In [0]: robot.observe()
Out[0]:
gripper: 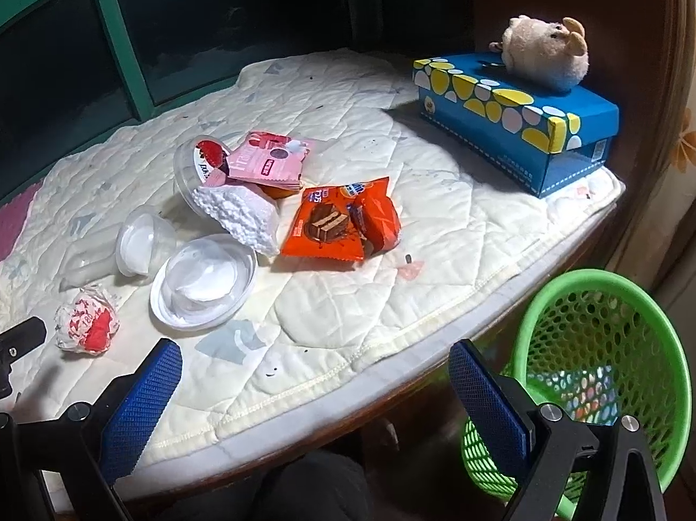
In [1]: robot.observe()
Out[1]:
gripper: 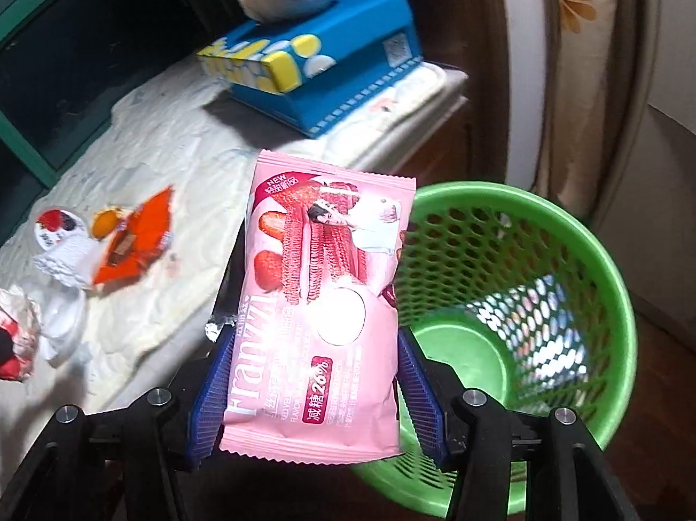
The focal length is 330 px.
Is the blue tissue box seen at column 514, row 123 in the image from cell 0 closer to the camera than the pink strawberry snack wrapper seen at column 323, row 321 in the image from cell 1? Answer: no
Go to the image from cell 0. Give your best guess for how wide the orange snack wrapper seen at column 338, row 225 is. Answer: 9.0 centimetres
